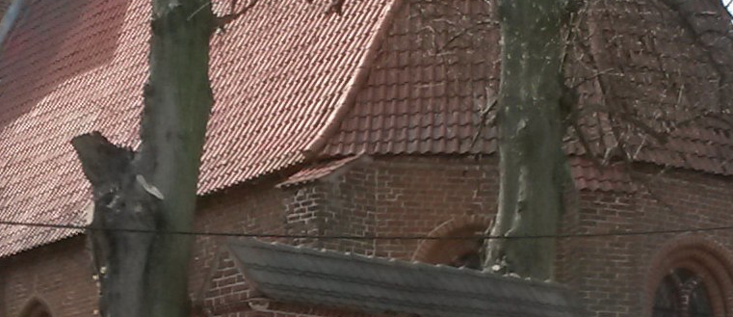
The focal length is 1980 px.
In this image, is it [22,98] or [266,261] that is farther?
[22,98]

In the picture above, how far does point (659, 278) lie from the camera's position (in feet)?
62.6

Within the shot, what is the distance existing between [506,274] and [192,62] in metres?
2.83

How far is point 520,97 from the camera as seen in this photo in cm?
1551

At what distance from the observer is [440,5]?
17161 millimetres

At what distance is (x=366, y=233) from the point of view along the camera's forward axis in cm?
1790

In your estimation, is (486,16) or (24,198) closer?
(486,16)

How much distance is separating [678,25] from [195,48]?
5.38 meters

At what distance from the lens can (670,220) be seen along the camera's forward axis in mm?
18942

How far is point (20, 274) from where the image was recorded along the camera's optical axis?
22.3 metres

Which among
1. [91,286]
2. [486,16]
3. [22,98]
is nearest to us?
[486,16]

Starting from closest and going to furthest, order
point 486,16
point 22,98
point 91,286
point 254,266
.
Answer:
1. point 254,266
2. point 486,16
3. point 91,286
4. point 22,98

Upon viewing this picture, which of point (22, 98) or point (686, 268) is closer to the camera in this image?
point (686, 268)

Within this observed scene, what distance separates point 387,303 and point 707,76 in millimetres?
7322

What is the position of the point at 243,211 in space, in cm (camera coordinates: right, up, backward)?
(-120, -51, -1920)

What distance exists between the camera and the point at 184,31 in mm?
14643

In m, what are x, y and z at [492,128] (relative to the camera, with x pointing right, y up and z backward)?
(1.17, 0.28, -18.48)

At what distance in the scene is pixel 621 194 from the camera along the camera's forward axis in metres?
18.3

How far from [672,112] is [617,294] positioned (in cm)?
180

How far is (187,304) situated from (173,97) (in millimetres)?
1559

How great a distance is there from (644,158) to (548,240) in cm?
353

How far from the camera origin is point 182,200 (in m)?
14.4

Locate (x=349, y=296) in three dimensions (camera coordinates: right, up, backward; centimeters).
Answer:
(-11, -89, -1278)
